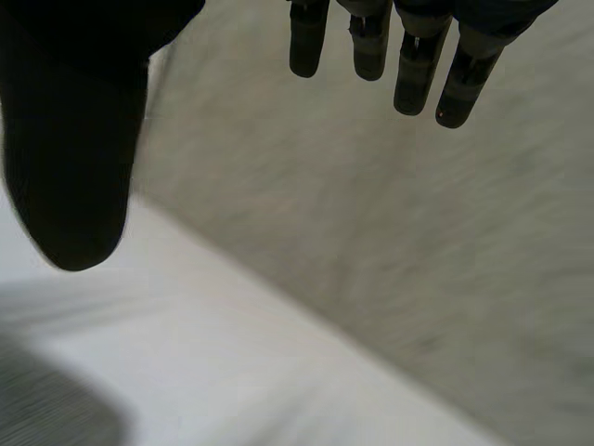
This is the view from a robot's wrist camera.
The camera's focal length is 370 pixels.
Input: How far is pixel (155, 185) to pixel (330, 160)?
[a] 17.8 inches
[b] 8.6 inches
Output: [a] 17.8 inches
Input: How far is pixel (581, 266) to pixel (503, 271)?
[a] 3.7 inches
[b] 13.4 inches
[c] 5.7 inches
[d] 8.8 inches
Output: [a] 3.7 inches
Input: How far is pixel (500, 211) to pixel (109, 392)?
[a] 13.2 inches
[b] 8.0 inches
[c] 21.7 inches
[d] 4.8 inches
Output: [c] 21.7 inches
